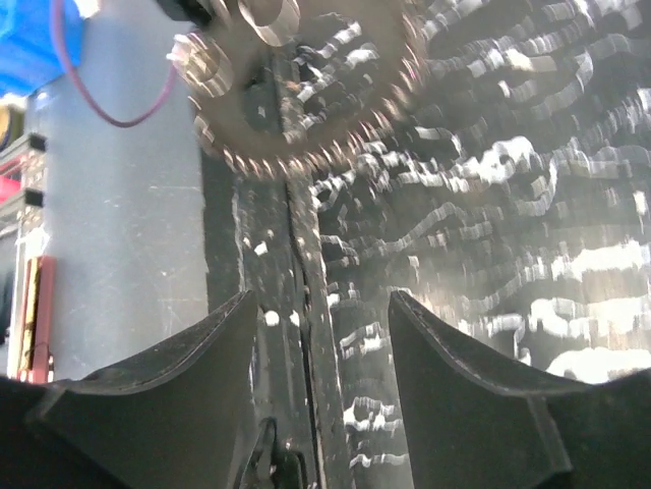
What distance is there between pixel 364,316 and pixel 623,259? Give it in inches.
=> Close to 7.9 in.
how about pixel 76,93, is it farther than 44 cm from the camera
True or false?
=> True
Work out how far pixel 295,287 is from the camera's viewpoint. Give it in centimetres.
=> Its depth is about 41.1 cm.
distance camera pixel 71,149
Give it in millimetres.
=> I'd say 679 mm.
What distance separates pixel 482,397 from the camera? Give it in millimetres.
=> Somewhere near 62 mm.
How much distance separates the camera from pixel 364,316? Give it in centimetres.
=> Depth: 36.3 cm.
